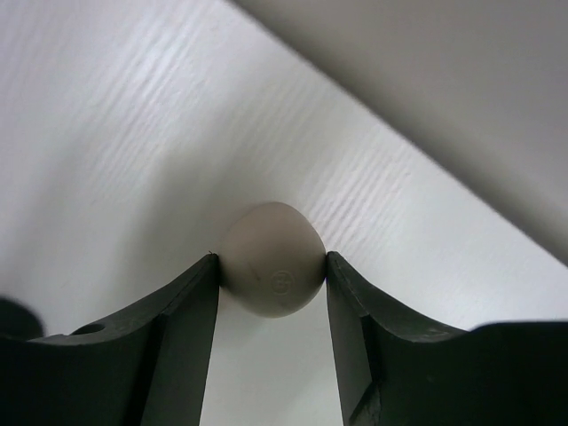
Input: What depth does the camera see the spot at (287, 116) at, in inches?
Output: around 6 in
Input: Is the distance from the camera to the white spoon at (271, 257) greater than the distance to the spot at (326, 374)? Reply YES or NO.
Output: NO
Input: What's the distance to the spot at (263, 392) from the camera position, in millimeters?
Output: around 179 mm
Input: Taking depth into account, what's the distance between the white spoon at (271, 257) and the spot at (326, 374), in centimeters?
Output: around 9 cm
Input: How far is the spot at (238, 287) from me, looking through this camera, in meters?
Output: around 0.14 m
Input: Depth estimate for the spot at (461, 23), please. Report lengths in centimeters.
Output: around 15 cm
